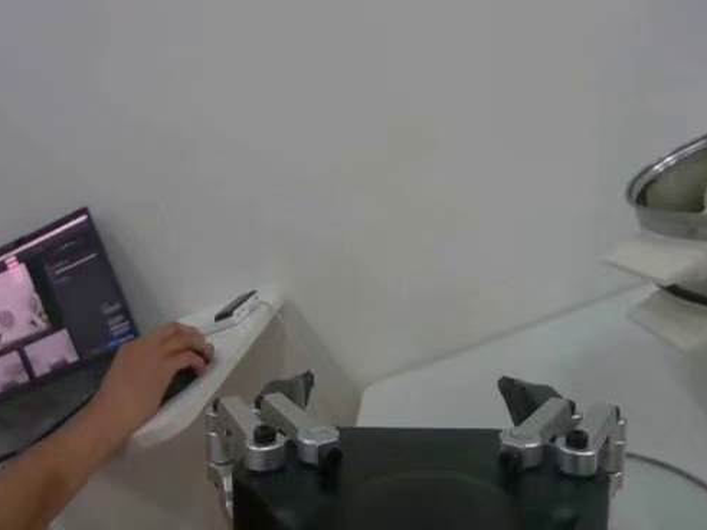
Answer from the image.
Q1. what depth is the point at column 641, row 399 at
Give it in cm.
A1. Close to 47.5 centimeters.

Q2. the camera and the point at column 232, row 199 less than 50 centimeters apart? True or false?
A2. false

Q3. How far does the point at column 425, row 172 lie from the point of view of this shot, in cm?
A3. About 68.2 centimeters.

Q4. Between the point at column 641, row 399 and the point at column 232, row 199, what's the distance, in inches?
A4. Somewhere around 24.0 inches.

